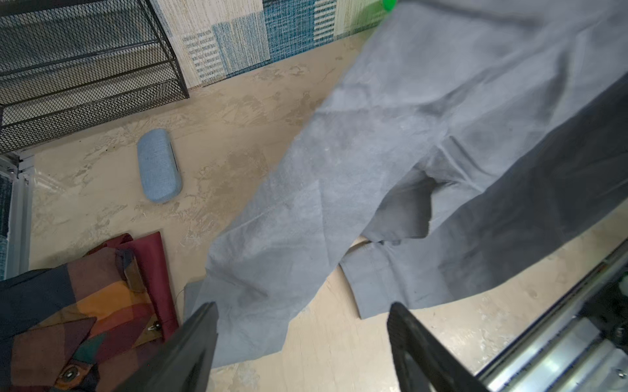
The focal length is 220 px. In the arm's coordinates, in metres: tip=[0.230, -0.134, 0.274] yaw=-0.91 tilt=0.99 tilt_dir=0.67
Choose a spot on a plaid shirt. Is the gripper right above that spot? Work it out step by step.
Plaid shirt: pixel (101, 298)
Spot straight below the gripper: (302, 321)
Gap right in the picture: about -0.253 m
Gap up in the picture: about 0.026 m
Picture right, in the arm's axes = (cos(yaw), sin(yaw)) = (cos(-0.91), sin(-0.91)) = (0.614, -0.790)
Picture up, in the arm's axes = (-sin(yaw), cos(yaw)) = (0.790, 0.614)
Move = gap right * picture right + gap up * picture up = -0.253 * (0.614, -0.790) + 0.026 * (0.790, 0.614) = (-0.135, 0.216) m
Target = tip + move = (0.230, -0.134) + (-0.135, 0.216) = (0.095, 0.082) m
Distance to move = sqrt((-0.135)^2 + 0.216^2) = 0.255 m
Lined up (within 0.02 m)? 0.255 >= 0.02, so no
